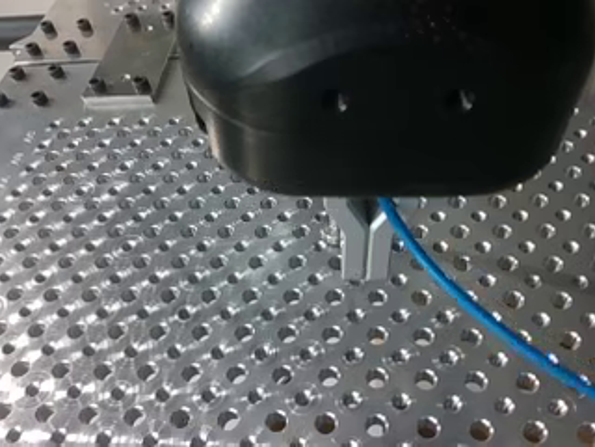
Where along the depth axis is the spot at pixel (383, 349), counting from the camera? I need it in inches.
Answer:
Maybe 9.5 in.
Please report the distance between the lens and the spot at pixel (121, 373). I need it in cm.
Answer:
Estimated at 25.3 cm.
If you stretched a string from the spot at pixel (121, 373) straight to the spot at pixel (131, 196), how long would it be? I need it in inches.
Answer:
Roughly 4.3 in in a straight line.
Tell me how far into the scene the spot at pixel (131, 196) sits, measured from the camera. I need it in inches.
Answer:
It's roughly 12.8 in from the lens.
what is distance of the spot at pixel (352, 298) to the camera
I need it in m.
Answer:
Maybe 0.261 m.
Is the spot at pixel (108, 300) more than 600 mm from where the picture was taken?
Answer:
No.
